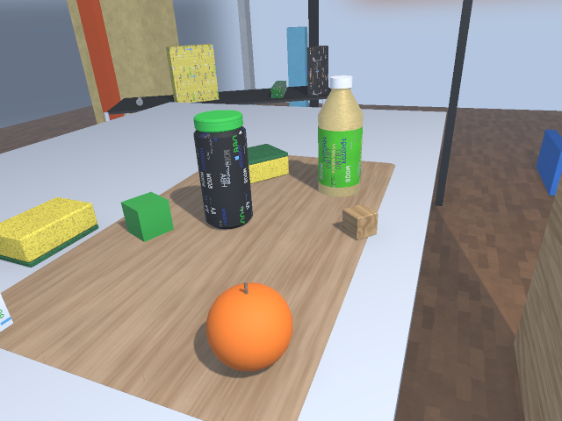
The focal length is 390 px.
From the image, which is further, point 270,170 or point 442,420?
point 442,420

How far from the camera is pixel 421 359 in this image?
4.004 ft

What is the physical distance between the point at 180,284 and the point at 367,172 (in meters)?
0.39

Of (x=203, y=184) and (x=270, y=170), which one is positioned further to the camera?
(x=270, y=170)

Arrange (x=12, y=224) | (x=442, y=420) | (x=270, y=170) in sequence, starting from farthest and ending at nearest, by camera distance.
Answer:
(x=442, y=420) → (x=270, y=170) → (x=12, y=224)

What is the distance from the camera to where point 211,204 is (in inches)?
19.12

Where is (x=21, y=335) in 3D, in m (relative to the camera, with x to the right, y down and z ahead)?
(-0.225, 0.109, 0.342)

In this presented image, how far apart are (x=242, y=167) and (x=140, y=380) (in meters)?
0.26

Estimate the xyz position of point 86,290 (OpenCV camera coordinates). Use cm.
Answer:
(-19.6, 8.1, 39.6)

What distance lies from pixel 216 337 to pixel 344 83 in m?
0.38

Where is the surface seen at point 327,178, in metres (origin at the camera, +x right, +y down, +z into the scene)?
(0.068, -0.046, 0.571)

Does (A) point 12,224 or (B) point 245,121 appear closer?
(A) point 12,224

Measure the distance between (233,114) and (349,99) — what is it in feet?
0.55

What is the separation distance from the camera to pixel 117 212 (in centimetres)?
56.3

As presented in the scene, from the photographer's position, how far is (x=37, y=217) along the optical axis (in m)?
0.47

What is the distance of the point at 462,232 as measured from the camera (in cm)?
190.9

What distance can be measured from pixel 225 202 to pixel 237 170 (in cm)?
4.2

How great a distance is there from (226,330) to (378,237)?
256 millimetres

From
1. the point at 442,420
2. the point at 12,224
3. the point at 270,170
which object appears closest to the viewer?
the point at 12,224

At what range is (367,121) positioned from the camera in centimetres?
98.8

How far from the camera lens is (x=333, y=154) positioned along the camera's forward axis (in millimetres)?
552

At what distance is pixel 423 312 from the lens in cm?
141.0

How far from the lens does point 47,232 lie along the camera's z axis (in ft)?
1.48
